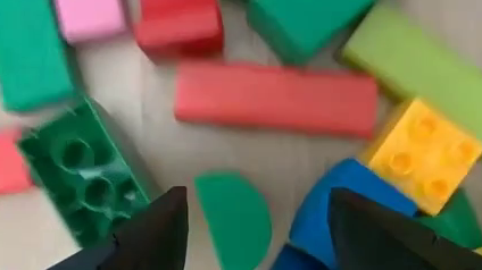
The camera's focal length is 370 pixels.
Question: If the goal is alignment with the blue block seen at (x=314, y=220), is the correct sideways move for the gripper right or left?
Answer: right

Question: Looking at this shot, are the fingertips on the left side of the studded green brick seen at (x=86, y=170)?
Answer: no

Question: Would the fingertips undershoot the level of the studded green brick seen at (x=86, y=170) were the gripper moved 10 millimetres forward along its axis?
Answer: yes

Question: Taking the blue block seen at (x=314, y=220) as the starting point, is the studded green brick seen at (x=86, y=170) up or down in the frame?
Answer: up

